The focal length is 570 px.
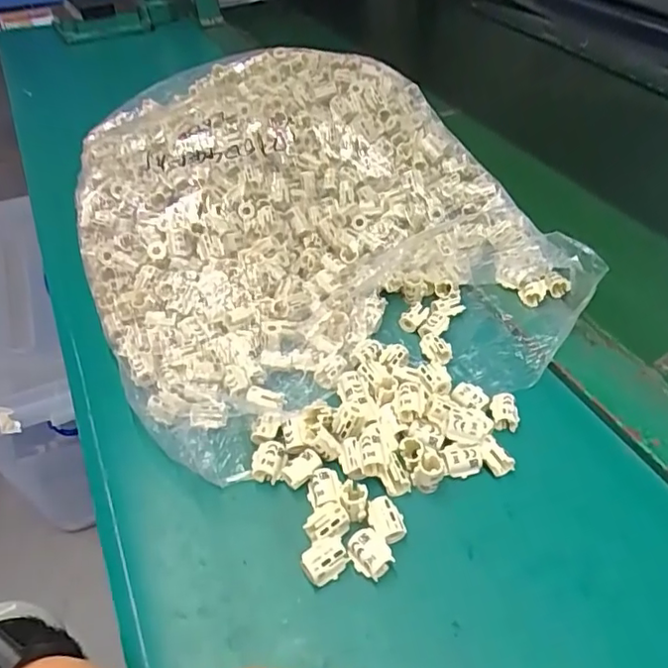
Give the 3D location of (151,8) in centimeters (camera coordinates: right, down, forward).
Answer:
(-30.8, -54.8, 95.3)

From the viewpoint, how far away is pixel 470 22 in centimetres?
102.6

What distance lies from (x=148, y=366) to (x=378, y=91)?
340 mm

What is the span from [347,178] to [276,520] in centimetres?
30.2

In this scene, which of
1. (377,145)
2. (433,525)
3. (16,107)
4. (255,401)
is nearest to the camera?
(433,525)

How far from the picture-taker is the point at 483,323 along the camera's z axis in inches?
16.76

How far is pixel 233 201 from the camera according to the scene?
0.456 m

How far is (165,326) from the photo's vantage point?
1.279 ft

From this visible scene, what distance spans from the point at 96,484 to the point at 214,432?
2.90 inches

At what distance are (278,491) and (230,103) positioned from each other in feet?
1.181

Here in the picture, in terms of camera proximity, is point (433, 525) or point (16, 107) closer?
point (433, 525)

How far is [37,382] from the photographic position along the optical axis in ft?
2.755

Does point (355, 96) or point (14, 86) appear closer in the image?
point (355, 96)

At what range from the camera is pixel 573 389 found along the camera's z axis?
37.3 centimetres

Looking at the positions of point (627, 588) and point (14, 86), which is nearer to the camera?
point (627, 588)

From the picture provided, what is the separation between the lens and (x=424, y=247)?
0.458 meters

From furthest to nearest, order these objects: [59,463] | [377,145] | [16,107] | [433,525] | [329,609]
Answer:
1. [59,463]
2. [16,107]
3. [377,145]
4. [433,525]
5. [329,609]

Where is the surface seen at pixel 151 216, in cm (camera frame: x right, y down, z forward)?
(-14.3, -9.2, 44.2)

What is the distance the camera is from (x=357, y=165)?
0.489 meters

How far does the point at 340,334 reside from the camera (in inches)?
15.66

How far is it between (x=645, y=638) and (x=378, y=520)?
0.137 metres

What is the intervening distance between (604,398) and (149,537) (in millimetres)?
291

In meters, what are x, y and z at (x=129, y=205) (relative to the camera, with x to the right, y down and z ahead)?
(-0.165, -0.103, 0.456)
